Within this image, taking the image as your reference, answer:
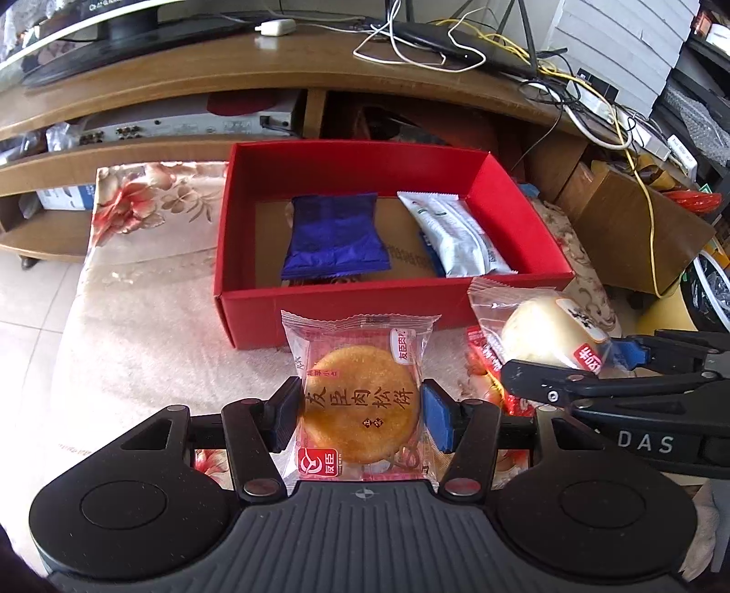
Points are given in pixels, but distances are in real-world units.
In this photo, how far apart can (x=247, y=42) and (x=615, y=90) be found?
0.64 m

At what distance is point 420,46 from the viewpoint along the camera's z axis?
38.1cm

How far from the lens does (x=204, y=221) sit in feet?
1.01

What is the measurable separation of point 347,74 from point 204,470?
1.185 ft

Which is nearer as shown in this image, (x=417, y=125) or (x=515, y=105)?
(x=515, y=105)

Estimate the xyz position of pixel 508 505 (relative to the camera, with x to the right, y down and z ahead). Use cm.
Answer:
(2.7, 3.7, 5.2)

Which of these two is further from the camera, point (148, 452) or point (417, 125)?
point (417, 125)

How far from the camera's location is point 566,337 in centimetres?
14.1

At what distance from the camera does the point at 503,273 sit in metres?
0.28

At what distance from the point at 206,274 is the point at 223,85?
18.9 centimetres

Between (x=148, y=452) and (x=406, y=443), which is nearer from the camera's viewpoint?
(x=148, y=452)

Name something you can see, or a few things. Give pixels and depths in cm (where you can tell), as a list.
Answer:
- cardboard box (639, 228): 43.4 cm
- open red box (320, 315)
- white packet (456, 235): 28.9 cm
- wooden TV stand (228, 73): 25.4 cm
- blue packet (336, 237): 25.2 cm
- round golden meat-floss cake (361, 402): 13.3 cm

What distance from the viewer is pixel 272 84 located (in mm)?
273

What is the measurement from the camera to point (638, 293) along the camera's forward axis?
0.72 metres

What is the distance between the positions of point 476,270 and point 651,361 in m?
0.17

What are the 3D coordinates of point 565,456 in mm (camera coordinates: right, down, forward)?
(47, 35, 64)

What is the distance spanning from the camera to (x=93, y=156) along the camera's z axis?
295 millimetres

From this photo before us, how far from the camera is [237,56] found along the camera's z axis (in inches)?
11.53
